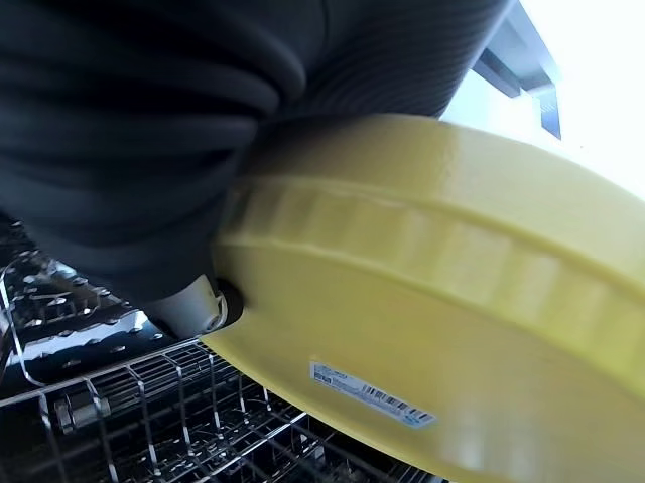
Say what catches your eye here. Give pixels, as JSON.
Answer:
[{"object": "yellow plate", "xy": [443, 332]}]

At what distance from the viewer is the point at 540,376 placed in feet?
0.285

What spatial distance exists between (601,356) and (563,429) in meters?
0.071

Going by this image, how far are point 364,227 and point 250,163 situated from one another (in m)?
0.035

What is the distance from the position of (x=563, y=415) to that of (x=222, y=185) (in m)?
0.120

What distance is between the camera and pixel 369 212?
0.212 feet

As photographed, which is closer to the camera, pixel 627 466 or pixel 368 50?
pixel 368 50

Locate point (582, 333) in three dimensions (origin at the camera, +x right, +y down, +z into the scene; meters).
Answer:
(0.049, 0.013, 0.056)

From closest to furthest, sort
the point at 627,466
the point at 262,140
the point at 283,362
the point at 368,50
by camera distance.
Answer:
the point at 368,50 < the point at 262,140 < the point at 627,466 < the point at 283,362

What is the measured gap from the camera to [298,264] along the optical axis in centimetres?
9.2

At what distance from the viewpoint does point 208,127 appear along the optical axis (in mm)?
51

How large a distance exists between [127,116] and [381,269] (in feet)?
0.161

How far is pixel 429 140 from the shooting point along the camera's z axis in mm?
65

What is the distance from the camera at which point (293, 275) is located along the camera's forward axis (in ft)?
0.325

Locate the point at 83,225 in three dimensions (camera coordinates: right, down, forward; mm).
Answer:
(-37, -5, 53)

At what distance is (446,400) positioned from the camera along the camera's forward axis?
0.412ft

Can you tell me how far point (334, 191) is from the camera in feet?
0.223

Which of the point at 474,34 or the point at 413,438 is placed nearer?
the point at 474,34
